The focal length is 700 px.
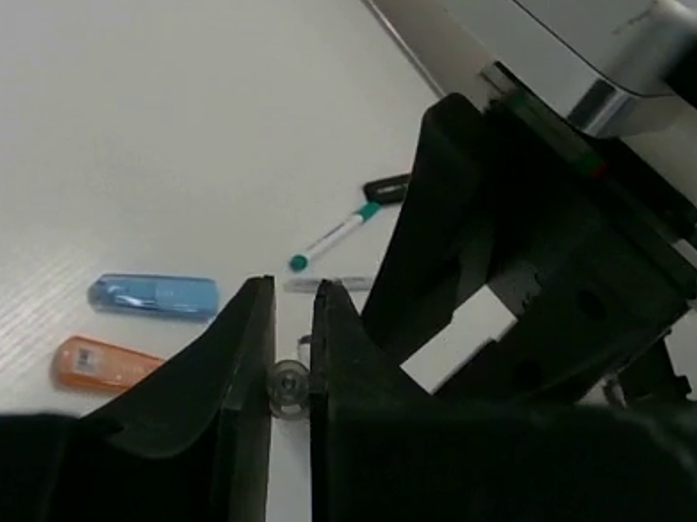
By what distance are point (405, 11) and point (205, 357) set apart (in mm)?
829

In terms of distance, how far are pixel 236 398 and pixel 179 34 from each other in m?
0.527

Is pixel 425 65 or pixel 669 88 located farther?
pixel 425 65

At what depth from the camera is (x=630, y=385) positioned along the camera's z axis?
59.8 cm

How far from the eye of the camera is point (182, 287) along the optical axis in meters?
0.458

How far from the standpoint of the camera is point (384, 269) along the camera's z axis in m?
0.206

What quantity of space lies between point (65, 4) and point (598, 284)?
0.465 m

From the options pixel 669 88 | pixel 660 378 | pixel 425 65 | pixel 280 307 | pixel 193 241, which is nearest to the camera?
pixel 669 88

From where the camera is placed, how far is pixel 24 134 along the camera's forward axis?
17.01 inches

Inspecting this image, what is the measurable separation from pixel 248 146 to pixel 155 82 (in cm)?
8.9

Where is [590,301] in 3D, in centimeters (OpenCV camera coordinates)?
(5.5, 0.9, 16.2)

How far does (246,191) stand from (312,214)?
6.6 cm

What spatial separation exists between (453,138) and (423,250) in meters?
0.037

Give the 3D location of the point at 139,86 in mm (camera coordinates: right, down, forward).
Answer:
(-156, -131, 509)

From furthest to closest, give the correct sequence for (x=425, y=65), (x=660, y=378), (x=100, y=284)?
(x=425, y=65), (x=660, y=378), (x=100, y=284)

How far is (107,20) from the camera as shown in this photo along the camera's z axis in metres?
0.510

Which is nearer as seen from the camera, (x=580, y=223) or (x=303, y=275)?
(x=580, y=223)

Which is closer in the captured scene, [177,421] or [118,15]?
[177,421]

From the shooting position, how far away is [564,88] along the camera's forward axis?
11.3 centimetres

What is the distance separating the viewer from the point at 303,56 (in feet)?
2.153

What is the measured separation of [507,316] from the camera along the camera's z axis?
0.716 metres

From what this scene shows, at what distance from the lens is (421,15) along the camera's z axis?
0.850 metres

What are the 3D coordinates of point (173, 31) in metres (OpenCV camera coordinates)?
(-0.143, -0.188, 0.553)
